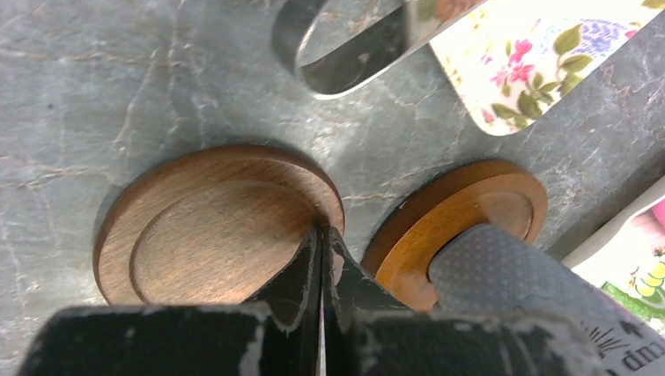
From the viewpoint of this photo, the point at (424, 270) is 19.3 cm away.
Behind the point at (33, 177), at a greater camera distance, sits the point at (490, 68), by 3.9 cm.
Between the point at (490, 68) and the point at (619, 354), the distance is 10.6 cm.
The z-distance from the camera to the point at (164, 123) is 10.8 cm.
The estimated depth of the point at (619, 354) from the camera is 12.5 cm.
